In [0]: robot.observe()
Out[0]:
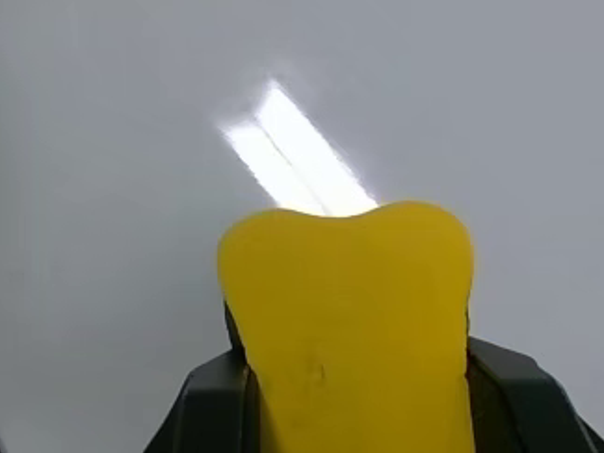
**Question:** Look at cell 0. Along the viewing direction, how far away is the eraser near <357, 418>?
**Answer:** 0.086m

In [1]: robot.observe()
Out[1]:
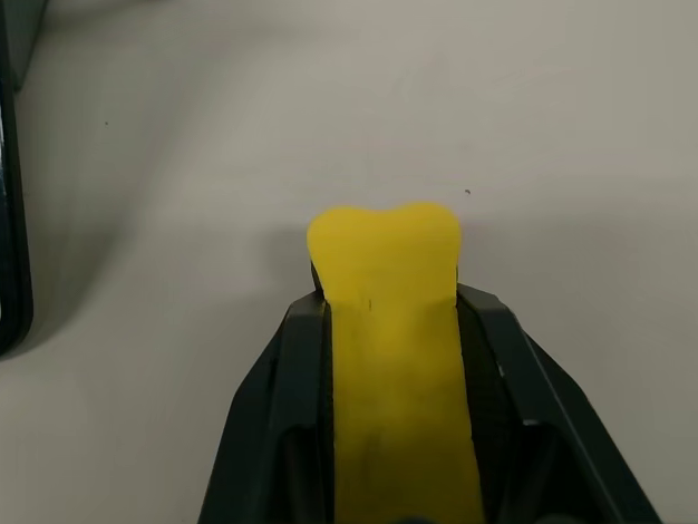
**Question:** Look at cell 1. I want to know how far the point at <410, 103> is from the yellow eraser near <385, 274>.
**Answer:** 0.069m

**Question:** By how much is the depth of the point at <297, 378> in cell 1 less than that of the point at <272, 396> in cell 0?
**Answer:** 0.021m

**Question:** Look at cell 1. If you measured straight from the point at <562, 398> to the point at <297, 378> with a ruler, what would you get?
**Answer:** 0.039m

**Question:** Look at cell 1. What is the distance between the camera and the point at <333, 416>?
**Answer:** 0.079m

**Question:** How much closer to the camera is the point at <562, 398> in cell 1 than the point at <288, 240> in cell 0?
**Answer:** 0.032m

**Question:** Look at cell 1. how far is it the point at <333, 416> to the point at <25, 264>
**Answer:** 0.075m

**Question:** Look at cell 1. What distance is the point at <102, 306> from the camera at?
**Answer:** 0.104m

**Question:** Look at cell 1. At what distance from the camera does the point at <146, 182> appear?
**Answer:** 0.118m

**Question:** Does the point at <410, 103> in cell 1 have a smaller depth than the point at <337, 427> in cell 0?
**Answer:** no

